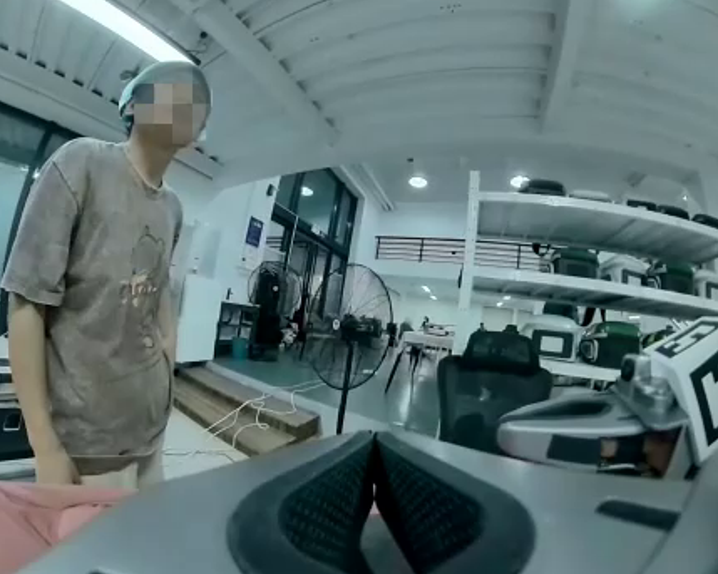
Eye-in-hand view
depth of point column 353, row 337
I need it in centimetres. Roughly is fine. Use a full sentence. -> Looking through the camera, point column 353, row 337 is about 158 cm away.
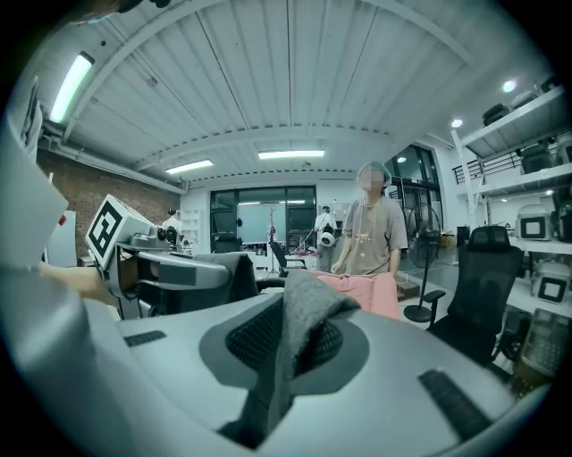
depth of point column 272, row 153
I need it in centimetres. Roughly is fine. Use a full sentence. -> Looking through the camera, point column 272, row 153 is about 229 cm away.
